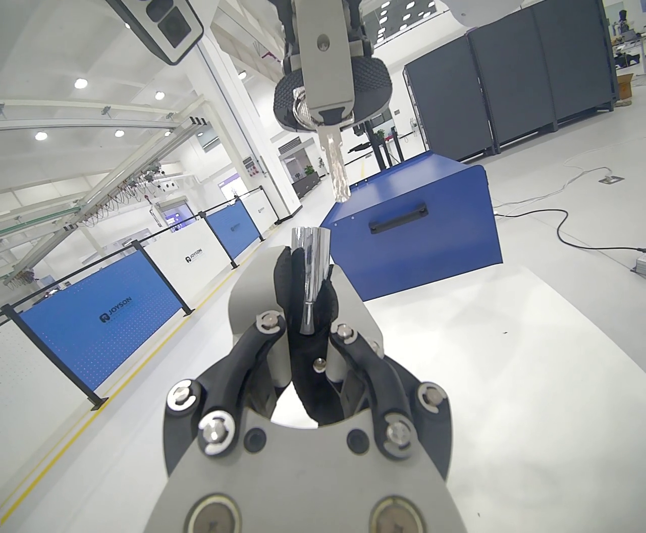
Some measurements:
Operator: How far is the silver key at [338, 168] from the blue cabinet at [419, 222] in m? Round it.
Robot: Around 0.5 m.
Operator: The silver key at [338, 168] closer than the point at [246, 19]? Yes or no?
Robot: Yes.
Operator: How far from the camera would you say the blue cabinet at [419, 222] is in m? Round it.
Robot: Around 0.6 m.
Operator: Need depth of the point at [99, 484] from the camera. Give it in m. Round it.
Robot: Around 1.3 m.
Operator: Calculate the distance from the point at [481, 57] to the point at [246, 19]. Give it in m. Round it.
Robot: Around 4.4 m.
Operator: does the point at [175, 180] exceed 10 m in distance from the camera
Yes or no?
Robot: No.
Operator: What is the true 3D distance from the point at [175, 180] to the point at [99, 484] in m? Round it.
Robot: Around 6.9 m.
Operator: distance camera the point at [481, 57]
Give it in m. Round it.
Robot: Around 2.8 m.
